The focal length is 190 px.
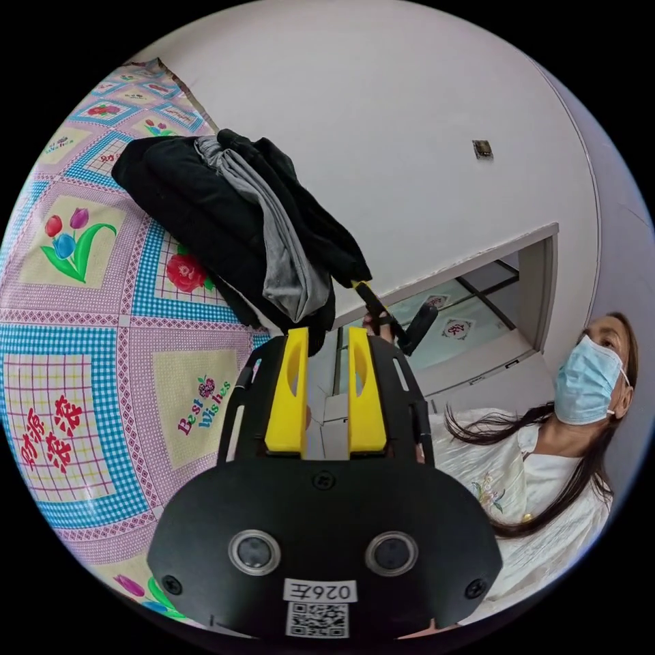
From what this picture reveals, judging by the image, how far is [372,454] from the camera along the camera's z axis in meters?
0.063

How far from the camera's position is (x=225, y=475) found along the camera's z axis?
0.045 m

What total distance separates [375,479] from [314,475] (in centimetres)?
1.8

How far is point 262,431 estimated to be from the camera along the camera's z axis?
6.6 centimetres

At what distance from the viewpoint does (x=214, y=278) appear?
0.325 metres

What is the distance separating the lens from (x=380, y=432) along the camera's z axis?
0.068m

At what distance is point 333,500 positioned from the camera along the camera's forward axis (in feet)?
0.136

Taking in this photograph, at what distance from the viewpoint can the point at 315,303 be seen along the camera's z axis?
35.3cm

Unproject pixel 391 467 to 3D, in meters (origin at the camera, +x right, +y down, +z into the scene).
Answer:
(0.019, 0.041, 0.049)

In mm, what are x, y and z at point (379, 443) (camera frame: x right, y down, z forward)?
(18, 41, 64)

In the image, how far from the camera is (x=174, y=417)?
0.661 feet

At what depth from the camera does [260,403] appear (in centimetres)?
7.6

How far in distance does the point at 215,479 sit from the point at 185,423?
26.0 centimetres

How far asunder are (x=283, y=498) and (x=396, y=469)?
0.034m

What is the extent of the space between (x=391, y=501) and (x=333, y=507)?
0.053ft

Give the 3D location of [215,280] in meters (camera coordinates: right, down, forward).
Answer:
(-0.224, -0.106, 0.328)
